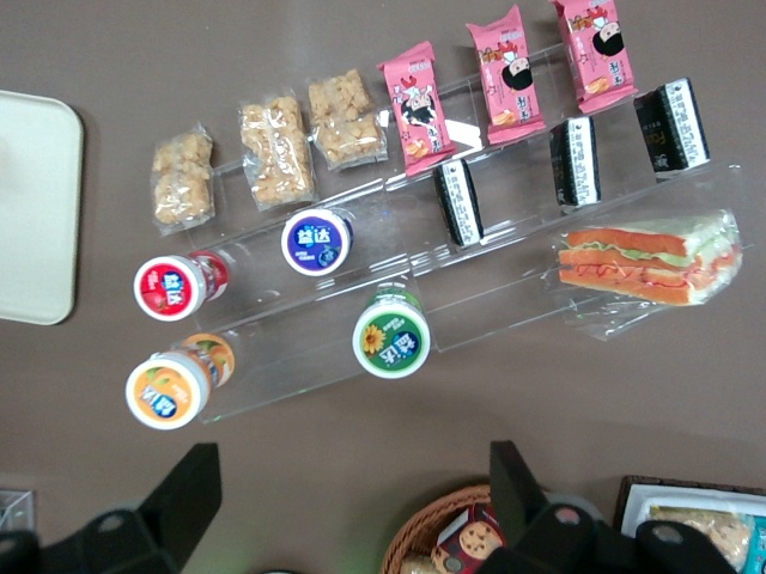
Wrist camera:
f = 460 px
to reach the blue-lidded bottle the gripper should move how much each direction in its frame
In inches, please.
1.9 in to the left; 2.4 in up; 9.2 in forward.
Fingertips to the green gum: how far? In inches, please.
6.8 in.
